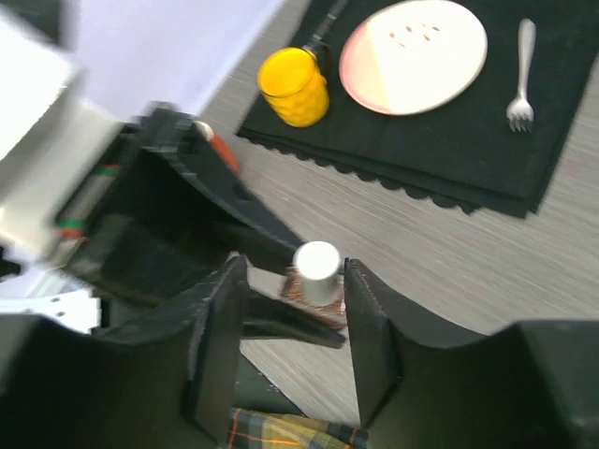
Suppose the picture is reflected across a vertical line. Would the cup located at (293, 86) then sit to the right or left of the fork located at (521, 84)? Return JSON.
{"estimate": "right"}
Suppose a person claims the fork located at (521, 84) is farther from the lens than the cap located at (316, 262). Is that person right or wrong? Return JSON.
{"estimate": "right"}
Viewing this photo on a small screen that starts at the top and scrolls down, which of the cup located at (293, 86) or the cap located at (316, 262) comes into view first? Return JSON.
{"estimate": "the cup"}
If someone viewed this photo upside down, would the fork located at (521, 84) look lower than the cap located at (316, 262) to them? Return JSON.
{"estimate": "yes"}
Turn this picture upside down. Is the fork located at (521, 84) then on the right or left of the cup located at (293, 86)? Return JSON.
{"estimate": "left"}
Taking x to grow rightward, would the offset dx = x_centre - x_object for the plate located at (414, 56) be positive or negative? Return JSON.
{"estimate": "negative"}
